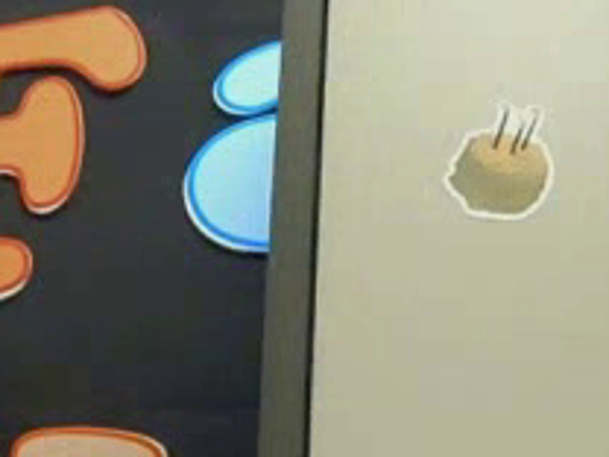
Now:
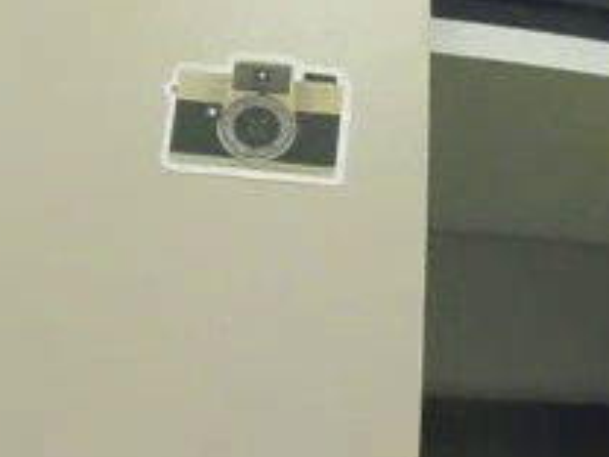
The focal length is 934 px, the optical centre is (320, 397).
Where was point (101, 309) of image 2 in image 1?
out of view
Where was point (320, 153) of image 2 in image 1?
out of view
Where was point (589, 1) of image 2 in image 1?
out of view
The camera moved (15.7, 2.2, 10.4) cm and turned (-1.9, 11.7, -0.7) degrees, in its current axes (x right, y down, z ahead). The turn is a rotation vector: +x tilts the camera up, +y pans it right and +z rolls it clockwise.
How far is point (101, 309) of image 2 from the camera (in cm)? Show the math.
In image 1: out of view, so can't triangulate
Depth ≈ 23.8 cm
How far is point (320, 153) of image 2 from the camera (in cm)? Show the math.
In image 1: out of view, so can't triangulate
Depth ≈ 24.7 cm
